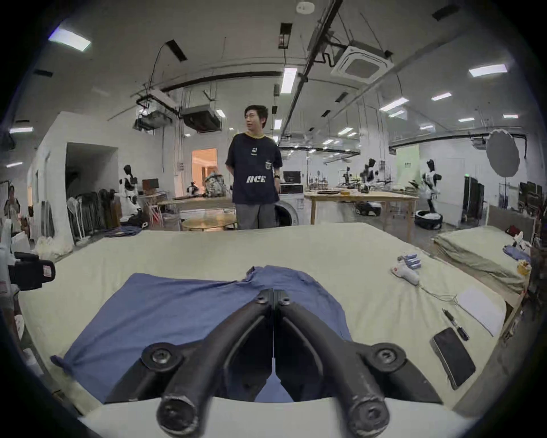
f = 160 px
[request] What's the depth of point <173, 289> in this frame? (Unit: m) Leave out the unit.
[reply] 0.42
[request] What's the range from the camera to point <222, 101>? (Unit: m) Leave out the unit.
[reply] 5.65
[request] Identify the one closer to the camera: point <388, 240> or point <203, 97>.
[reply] point <388, 240>
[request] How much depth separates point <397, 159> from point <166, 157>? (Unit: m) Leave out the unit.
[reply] 1.01
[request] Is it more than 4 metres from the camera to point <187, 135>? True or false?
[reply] True.
